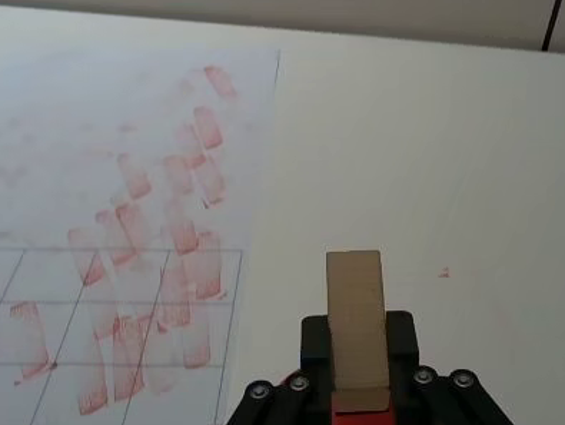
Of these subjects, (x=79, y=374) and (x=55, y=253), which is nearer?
(x=79, y=374)

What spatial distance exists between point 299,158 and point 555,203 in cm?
15.1

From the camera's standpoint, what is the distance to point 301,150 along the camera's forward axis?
0.34 metres

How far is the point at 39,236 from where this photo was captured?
1.038ft

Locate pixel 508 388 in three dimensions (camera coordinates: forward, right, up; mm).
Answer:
(242, 100, -78)

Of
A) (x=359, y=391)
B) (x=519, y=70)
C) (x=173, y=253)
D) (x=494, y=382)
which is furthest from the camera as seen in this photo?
(x=519, y=70)

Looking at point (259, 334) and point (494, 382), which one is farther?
point (259, 334)

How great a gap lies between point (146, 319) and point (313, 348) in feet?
0.45

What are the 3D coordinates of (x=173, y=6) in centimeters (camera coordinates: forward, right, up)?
(46.1, -8.8, 16.8)

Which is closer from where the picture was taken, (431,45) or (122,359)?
(122,359)

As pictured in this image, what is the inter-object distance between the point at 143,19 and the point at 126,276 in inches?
9.38

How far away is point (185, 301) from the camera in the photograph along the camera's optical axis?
28.4 cm

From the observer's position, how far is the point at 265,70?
1.295ft

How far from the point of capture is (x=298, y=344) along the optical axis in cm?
26.5

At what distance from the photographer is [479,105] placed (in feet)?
1.18

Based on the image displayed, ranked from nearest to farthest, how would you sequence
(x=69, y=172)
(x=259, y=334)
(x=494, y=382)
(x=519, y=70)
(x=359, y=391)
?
(x=359, y=391) < (x=494, y=382) < (x=259, y=334) < (x=69, y=172) < (x=519, y=70)

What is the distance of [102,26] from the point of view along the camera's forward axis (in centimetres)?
44.1

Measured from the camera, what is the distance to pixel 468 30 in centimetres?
41.5

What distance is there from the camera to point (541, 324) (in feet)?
0.86

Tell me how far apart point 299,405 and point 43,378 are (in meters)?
0.16

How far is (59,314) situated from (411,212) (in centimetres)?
18.7

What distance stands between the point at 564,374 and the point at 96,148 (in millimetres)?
288

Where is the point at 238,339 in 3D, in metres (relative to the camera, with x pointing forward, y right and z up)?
(0.269, -0.020, -0.059)
